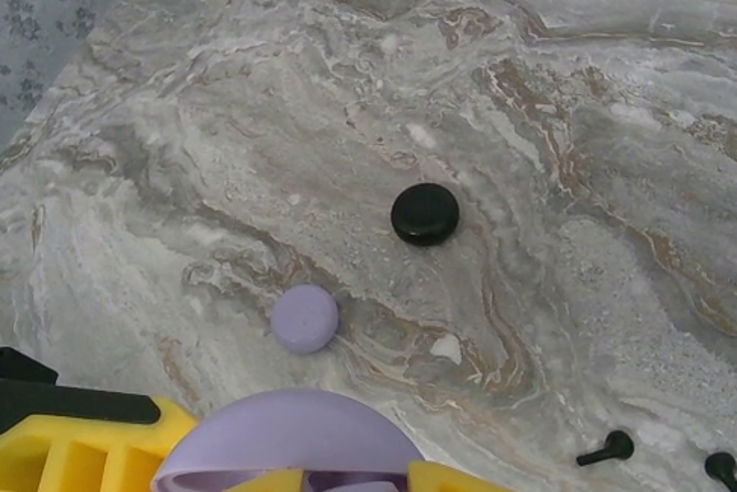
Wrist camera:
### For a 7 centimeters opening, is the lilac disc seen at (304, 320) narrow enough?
Yes.

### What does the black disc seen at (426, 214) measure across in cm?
4.8 centimeters.

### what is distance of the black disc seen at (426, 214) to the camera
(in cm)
42.0 centimeters.

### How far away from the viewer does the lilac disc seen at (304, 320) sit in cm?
41.3 centimeters.

